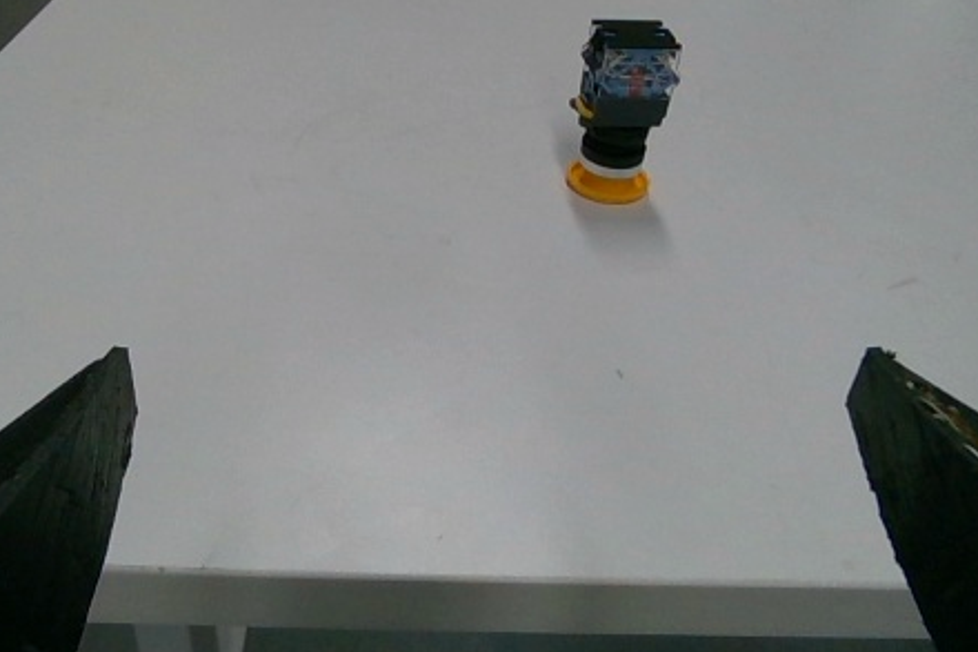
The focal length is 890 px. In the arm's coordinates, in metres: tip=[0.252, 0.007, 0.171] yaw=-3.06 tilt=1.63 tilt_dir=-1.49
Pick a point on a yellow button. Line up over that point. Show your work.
Yellow button: pixel (623, 114)
Where the gripper would land: below the image
Gap right in the image ≈ 0.088 m
Gap up in the image ≈ 0.284 m
Image right, in the arm's axes = (cos(yaw), sin(yaw)) = (cos(-3.06), sin(-3.06)) = (-0.997, -0.082)
Image up, in the arm's axes = (-sin(yaw), cos(yaw)) = (0.082, -0.997)
Move = gap right × image right + gap up × image up = 0.088 × (-0.997, -0.082) + 0.284 × (0.082, -0.997) = (-0.064, -0.290) m
New position = tip + move = (0.252, 0.007) + (-0.064, -0.290) = (0.188, -0.283) m
Length of the move = √((-0.064)² + (-0.290)²) = 0.297 m
Lined up to begin with (within 0.02 m)? 0.297 ≥ 0.02, so no
